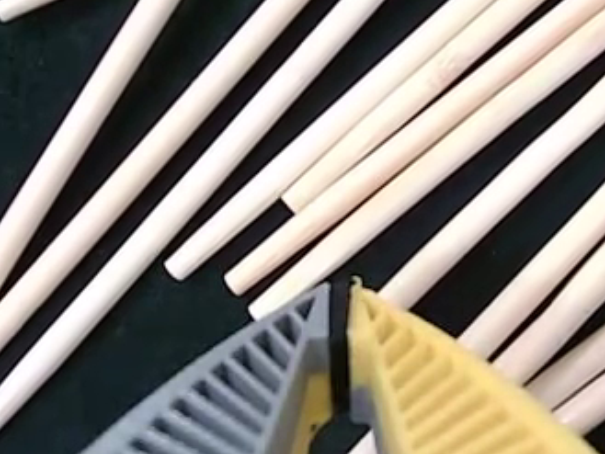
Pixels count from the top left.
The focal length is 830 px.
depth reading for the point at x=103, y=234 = 153mm.
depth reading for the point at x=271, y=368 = 110mm.
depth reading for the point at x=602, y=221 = 131mm.
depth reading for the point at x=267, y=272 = 145mm.
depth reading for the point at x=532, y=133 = 137mm.
